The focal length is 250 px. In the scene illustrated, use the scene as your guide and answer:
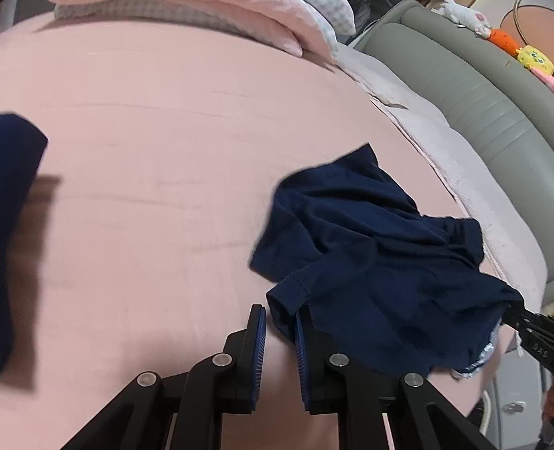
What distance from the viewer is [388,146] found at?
438mm

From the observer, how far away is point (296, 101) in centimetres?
36.0

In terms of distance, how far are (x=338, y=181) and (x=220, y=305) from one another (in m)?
0.169

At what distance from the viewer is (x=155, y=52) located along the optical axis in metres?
0.304

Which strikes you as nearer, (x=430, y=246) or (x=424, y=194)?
(x=430, y=246)

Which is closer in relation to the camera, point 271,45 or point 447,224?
point 447,224

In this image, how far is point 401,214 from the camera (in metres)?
0.253

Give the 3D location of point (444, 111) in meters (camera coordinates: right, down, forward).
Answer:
(0.767, -0.548, 0.881)

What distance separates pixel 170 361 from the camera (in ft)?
0.328

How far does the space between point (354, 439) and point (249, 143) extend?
23.7 cm

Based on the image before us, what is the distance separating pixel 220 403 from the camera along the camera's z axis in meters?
0.062

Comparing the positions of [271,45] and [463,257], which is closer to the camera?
[463,257]

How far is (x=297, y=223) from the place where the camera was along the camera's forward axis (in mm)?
178

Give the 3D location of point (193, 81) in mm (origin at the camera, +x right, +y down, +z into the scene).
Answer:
(-108, -192, 277)

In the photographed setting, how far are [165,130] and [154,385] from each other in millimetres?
202

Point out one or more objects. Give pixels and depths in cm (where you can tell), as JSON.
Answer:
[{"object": "pink bed sheet", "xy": [141, 213], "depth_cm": 14.3}, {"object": "grey padded headboard", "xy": [482, 93]}]

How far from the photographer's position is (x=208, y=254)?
0.147 meters

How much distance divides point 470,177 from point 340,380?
0.754 m
